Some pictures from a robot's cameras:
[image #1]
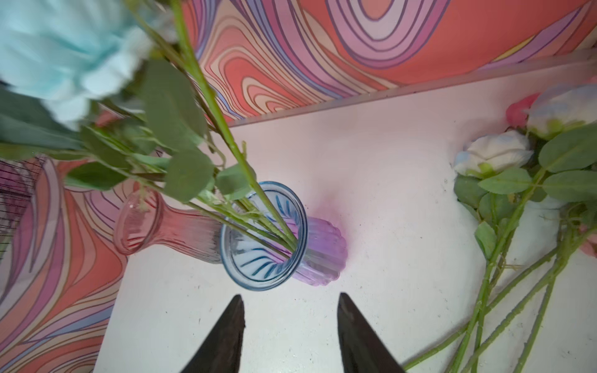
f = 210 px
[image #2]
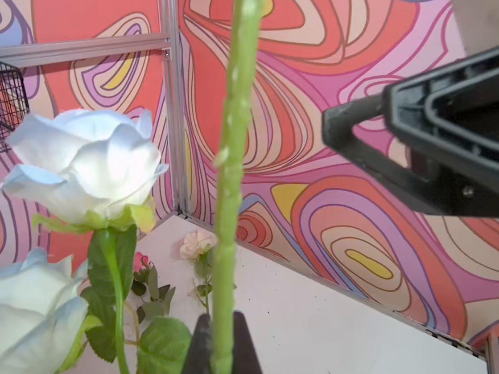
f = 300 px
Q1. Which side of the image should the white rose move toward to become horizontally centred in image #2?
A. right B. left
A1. A

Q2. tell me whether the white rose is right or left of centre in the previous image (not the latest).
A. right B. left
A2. A

